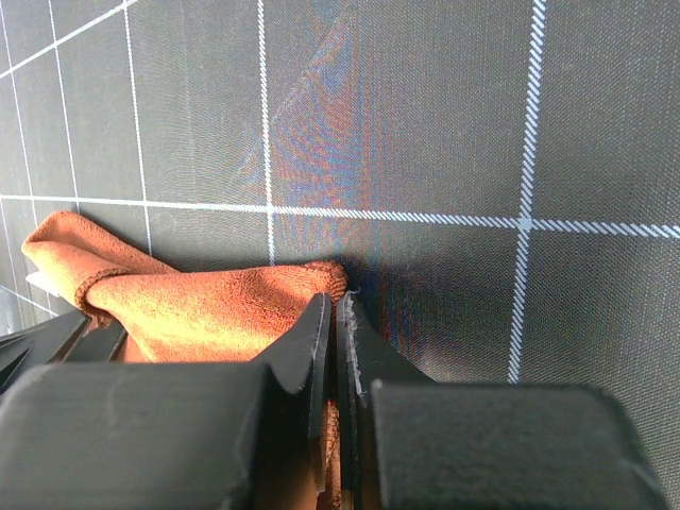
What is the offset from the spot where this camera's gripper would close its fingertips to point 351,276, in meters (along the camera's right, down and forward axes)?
(0.006, -0.010, 0.009)

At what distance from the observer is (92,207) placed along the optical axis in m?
0.294

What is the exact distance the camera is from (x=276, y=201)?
17.7 cm

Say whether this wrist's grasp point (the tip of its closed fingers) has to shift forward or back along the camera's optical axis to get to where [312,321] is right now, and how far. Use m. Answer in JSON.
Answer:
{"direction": "back", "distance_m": 0.035}

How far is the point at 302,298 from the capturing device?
162 mm

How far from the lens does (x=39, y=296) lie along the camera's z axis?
0.406 metres

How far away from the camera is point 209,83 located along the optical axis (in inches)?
7.54

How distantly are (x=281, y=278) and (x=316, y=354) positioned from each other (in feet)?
0.255

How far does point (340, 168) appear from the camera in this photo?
15.3cm

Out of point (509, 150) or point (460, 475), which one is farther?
point (509, 150)

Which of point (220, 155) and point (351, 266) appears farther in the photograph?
point (220, 155)

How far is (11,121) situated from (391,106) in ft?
1.325

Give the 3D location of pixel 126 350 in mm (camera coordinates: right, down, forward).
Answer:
(-143, 63, 274)

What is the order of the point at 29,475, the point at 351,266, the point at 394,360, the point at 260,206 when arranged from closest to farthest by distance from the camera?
the point at 29,475 → the point at 394,360 → the point at 351,266 → the point at 260,206

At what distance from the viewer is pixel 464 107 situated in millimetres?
122

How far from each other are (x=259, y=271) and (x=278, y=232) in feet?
0.061

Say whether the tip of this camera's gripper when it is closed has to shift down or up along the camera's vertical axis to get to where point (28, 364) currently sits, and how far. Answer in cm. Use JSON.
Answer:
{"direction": "down", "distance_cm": 4.9}

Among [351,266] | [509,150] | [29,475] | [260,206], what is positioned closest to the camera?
[29,475]

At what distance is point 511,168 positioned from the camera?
0.116 metres

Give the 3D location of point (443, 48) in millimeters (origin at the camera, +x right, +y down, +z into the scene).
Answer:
(30, -61, 123)

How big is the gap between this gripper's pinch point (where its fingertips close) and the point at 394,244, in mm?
30

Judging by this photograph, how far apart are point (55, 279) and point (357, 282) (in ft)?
0.672

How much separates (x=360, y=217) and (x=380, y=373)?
7.9 centimetres

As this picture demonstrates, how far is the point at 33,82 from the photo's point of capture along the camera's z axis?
0.325m

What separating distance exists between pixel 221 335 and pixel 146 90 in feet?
0.474

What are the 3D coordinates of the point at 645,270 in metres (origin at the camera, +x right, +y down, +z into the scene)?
(0.074, 0.004, 0.101)

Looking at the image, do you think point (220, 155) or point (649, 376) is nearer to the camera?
point (649, 376)
